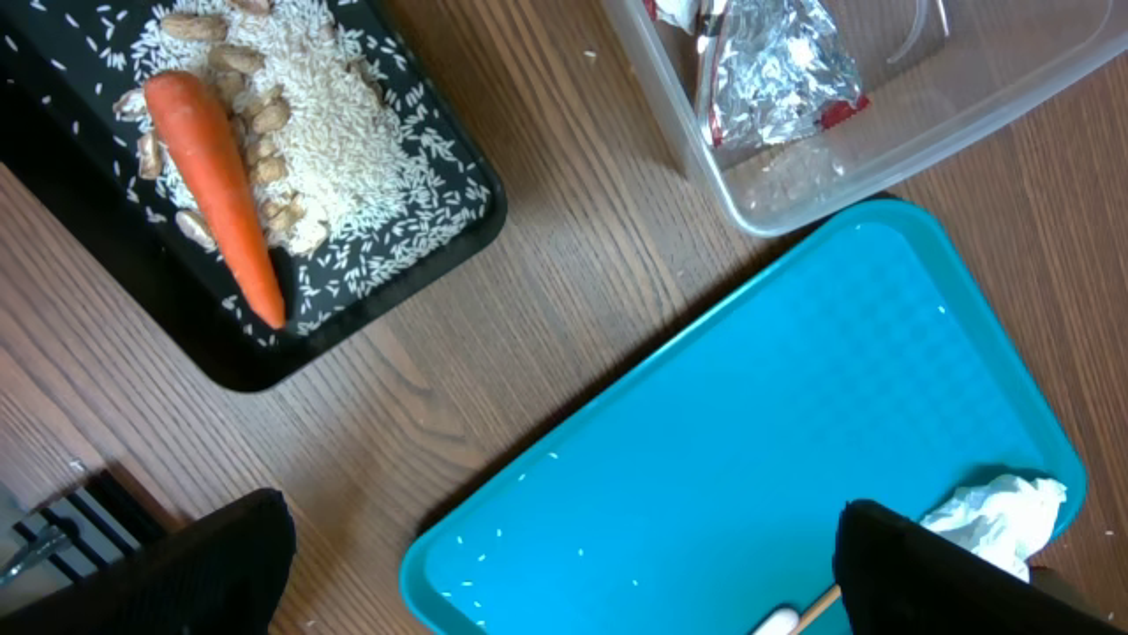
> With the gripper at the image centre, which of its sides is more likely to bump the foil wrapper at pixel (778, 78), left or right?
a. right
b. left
a. right
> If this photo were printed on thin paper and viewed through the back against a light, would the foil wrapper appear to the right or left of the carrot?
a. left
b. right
a. left
